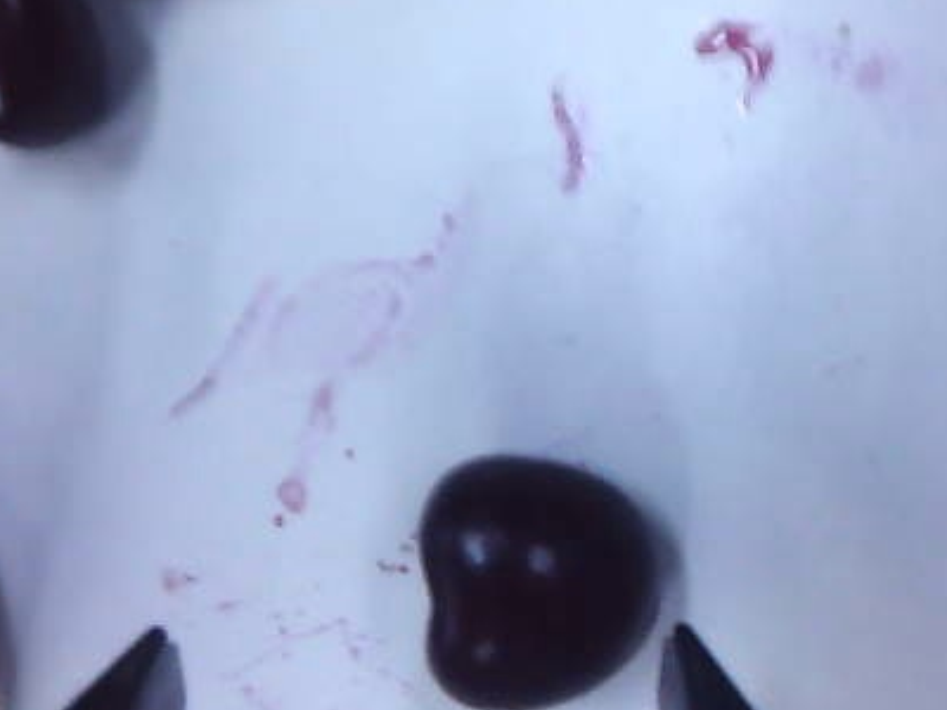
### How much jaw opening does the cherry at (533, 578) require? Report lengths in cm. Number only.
2.7

